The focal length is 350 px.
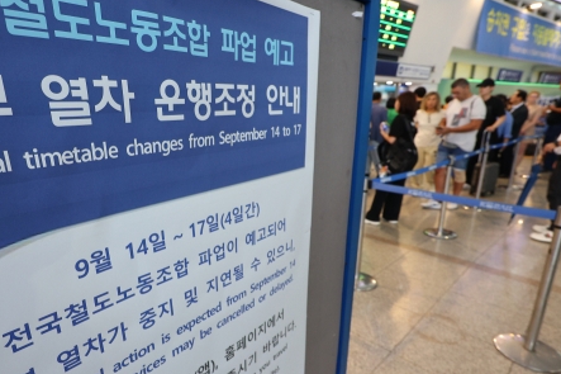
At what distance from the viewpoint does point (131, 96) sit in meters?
0.50

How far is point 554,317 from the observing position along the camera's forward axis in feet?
9.13

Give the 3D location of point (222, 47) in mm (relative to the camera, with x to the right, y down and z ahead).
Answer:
(-105, -242, 620)

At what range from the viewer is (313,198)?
94cm

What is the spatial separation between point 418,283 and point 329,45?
2.73m

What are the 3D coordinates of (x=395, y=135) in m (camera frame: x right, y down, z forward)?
(1.27, -0.58, 4.25)

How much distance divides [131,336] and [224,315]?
22cm

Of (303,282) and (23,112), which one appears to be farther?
(303,282)

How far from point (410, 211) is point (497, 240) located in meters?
1.19

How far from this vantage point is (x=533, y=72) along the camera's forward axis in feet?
54.7

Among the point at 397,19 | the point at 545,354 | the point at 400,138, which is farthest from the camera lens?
the point at 397,19

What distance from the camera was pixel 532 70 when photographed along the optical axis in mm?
16546

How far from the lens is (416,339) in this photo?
2.39 metres

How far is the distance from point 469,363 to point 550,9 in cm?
1403

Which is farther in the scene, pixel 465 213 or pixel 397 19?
pixel 397 19

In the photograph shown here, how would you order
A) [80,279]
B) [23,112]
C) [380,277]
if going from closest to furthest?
[23,112]
[80,279]
[380,277]

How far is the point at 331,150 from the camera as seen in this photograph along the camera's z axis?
98cm

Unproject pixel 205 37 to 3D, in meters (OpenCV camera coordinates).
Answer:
(-0.13, -0.25, 0.59)

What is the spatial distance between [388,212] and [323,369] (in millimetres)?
3647

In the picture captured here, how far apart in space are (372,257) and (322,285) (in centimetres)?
267

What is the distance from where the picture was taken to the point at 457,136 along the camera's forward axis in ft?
15.9

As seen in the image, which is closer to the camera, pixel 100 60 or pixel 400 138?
pixel 100 60

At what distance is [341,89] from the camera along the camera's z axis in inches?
37.8
